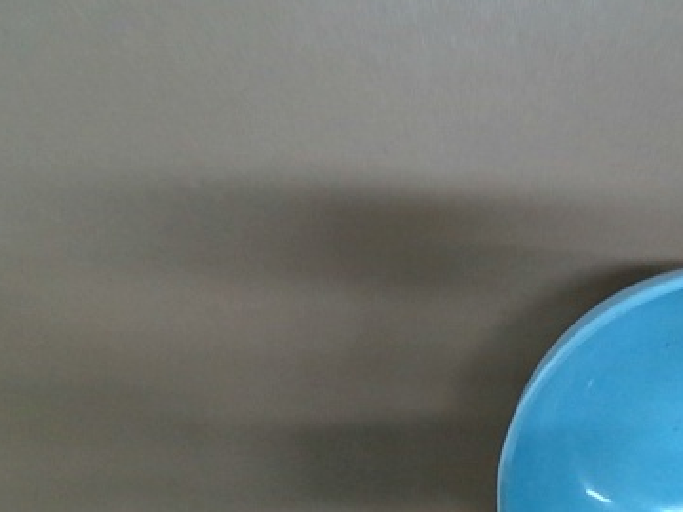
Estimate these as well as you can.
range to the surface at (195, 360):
265 mm
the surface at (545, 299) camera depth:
241 mm
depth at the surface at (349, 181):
242 mm
